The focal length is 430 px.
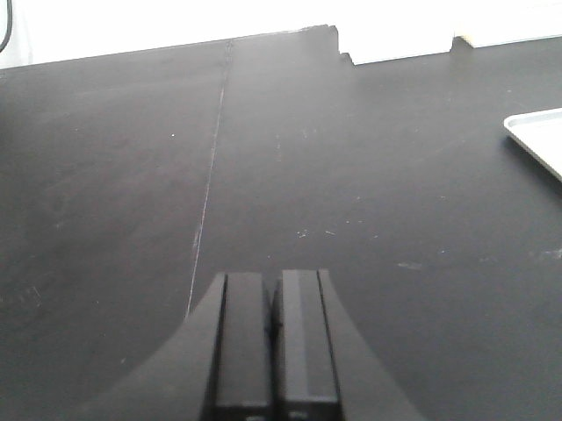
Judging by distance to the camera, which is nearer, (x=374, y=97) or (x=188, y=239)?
(x=188, y=239)

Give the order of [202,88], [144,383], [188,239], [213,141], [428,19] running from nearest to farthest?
[144,383] → [188,239] → [213,141] → [428,19] → [202,88]

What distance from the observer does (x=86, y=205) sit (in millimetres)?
403

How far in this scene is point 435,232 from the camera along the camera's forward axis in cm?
31.6

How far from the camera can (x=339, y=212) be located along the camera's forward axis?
1.141 feet

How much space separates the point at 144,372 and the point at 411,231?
273mm

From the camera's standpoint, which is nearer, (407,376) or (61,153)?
(407,376)

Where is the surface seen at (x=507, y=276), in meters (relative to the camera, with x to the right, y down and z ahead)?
(0.148, 0.053, 0.276)

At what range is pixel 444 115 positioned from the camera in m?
0.451

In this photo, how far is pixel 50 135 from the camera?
539mm

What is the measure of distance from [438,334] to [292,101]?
1.138 feet

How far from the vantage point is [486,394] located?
0.220m

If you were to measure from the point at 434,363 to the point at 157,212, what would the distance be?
24.7 centimetres

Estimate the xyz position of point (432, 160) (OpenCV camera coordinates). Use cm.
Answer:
(14.3, -2.9, 39.0)

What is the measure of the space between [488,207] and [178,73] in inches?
19.36

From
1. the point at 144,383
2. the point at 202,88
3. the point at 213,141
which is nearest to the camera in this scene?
the point at 144,383

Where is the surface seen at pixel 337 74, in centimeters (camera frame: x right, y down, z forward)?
(8.7, -15.6, 57.6)

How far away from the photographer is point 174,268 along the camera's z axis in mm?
321

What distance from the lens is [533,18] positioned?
560 millimetres

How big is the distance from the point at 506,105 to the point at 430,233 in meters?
0.219

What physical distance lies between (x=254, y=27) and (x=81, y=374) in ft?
2.159

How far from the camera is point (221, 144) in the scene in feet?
1.526

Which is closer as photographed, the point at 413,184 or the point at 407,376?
the point at 407,376
